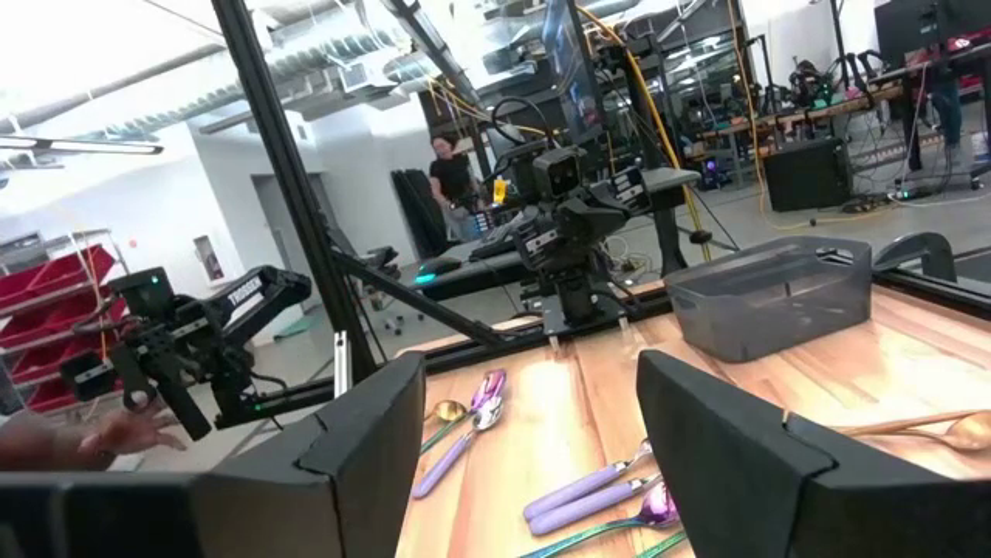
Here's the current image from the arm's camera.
Is the iridescent spoon at x=658, y=512 less than 50 cm away from the gripper tips or not? Return a boolean.
=> True
